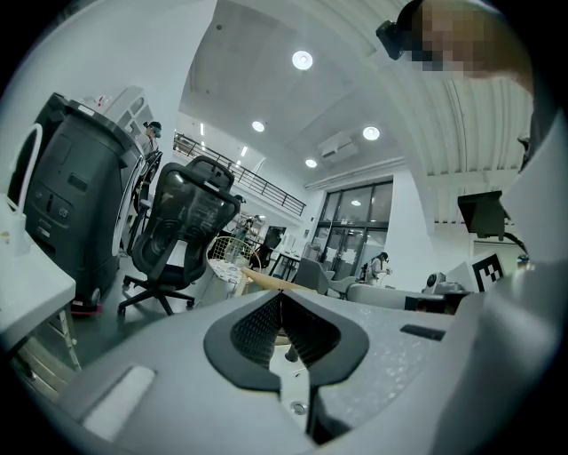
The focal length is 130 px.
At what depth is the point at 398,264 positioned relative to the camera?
2.834m

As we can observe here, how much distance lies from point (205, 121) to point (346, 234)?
762.2 cm

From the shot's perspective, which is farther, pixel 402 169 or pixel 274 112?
pixel 274 112

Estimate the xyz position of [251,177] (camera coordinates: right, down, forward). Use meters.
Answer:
(-1.455, -2.228, 5.967)

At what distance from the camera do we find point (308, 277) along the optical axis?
131.2cm

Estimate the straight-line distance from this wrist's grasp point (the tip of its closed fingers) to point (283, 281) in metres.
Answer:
0.455

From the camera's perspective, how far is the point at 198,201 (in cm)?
70.4

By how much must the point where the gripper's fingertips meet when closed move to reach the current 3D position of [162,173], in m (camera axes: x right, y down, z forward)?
(-0.605, -0.310, 0.404)

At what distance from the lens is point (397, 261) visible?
2.891m

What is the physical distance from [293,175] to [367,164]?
146.12 inches

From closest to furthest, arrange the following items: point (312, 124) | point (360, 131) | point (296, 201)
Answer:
point (360, 131) < point (312, 124) < point (296, 201)

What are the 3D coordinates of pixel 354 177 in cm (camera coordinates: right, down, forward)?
(299.3, -200.8, 507.5)

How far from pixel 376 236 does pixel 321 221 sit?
8.772 ft

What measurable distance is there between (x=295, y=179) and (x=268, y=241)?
5367mm

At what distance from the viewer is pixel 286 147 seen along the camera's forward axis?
5.832 m

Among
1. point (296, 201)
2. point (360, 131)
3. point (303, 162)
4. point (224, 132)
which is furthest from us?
point (296, 201)

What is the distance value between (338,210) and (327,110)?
3.975 meters

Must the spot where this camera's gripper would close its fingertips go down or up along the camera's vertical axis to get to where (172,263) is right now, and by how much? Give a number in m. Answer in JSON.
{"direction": "down", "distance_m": 0.165}

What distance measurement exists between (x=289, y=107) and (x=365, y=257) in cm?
583.9

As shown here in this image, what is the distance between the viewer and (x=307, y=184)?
7075 mm

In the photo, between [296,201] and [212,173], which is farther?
[296,201]

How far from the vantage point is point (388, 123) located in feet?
9.836

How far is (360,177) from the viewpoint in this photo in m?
4.826

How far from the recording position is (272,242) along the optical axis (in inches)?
104.30

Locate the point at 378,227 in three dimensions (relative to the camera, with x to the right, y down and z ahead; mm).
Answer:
(3209, 91, 3973)

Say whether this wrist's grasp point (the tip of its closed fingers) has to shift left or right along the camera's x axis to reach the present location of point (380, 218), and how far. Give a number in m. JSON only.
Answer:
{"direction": "right", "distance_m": 3.352}

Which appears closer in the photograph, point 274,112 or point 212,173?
point 212,173
